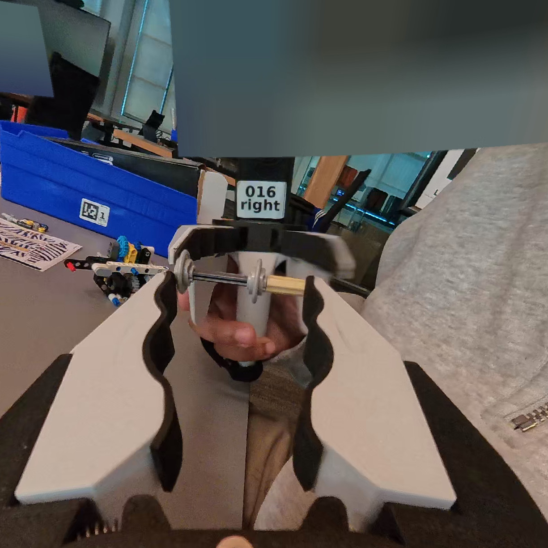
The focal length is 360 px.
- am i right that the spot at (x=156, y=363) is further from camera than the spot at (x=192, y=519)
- no
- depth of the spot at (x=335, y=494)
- 6.7 centimeters
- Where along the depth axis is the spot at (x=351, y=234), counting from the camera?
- 494.7 centimeters
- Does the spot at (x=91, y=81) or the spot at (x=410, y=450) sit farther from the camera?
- the spot at (x=91, y=81)
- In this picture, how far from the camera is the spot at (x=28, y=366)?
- 22.7 centimeters
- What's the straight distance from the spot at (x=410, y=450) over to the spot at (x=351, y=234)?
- 499.8 centimeters
